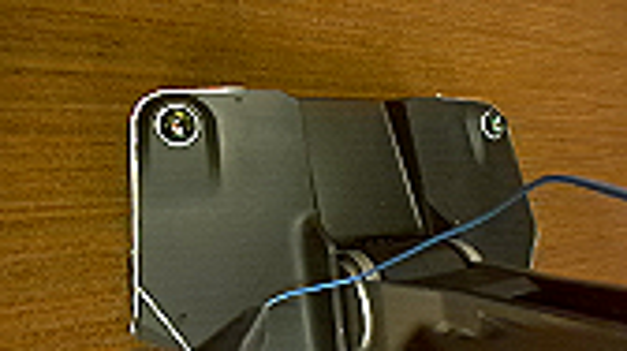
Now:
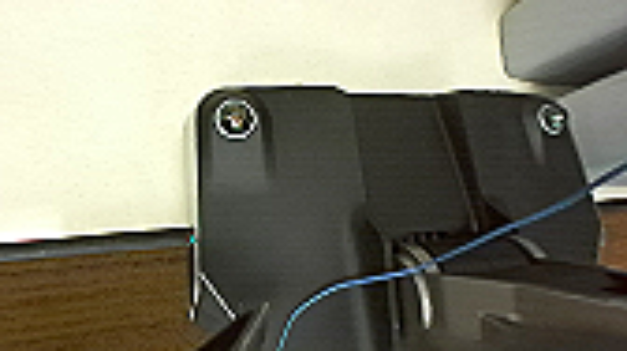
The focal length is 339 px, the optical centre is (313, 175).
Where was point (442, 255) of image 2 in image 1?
[383, 263]
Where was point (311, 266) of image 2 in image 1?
[257, 276]
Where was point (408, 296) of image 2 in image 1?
[352, 304]
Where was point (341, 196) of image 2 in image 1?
[288, 203]
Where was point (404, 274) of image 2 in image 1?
[349, 281]
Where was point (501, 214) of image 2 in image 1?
[444, 219]
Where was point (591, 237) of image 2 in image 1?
[526, 236]
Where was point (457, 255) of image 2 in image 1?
[397, 263]
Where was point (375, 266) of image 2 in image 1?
[320, 274]
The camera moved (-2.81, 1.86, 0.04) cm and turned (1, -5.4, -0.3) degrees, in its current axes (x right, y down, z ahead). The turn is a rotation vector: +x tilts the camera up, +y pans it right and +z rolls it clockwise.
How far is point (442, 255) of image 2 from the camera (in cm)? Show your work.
Match in image 1: (383, 263)
Lens distortion: small
Without the rotation = (383, 263) rotated by (-1, 5.4, 0.3) degrees = (417, 272)
Disparity in x = 417 - 442 = -25 px
Pixels from centre = 417 - 313 = 104 px
Depth = (focal length * move right - pixels from centre * move ahead) / disparity = (339 * (-2.81) - 104 * 0.04) / (-25) = (-952.59 - 4.16) / (-25) = -956.75 / (-25) = 38.3 cm
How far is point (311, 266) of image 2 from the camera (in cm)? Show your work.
Match in image 1: (257, 276)
Lens distortion: small
Without the rotation = (257, 276) rotated by (-1, 5.4, 0.3) degrees = (289, 281)
Disparity in x = 289 - 311 = -22 px
Pixels from centre = 289 - 313 = -24 px
Depth = (focal length * move right - pixels from centre * move ahead) / disparity = (339 * (-2.81) - (-24) * 0.04) / (-22) = (-952.59 - (-0.96)) / (-22) = -951.63 / (-22) = 43.3 cm
